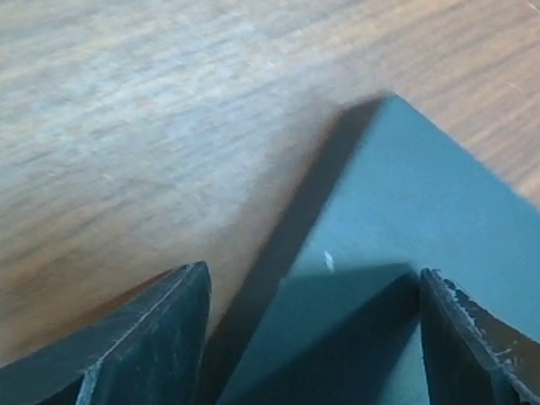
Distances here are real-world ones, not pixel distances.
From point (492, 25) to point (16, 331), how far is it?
0.16m

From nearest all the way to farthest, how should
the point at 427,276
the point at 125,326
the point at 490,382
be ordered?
the point at 490,382, the point at 125,326, the point at 427,276

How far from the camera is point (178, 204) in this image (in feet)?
0.51

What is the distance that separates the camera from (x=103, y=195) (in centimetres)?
14.9

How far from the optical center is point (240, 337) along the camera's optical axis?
0.14 meters

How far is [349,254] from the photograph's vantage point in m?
0.14

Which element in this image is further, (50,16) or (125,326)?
(50,16)

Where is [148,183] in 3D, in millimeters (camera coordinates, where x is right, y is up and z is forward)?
(-29, 5, 153)

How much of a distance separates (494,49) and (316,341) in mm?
114

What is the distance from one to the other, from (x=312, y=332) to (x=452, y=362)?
0.04 metres

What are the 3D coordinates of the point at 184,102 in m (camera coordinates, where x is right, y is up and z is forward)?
(-0.021, 0.025, 0.156)

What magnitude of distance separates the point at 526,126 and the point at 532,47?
0.090 ft

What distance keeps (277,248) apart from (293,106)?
0.04 m

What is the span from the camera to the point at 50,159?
145mm

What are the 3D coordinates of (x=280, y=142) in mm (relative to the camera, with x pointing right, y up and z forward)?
(3, 16, 164)

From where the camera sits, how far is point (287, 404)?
137mm

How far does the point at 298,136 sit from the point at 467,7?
0.242ft

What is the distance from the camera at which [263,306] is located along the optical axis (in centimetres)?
13.9

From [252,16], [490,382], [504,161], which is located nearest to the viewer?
[490,382]

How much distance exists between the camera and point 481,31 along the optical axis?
0.19 metres

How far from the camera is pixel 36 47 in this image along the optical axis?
145 mm

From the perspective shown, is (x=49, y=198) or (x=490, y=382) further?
(x=49, y=198)
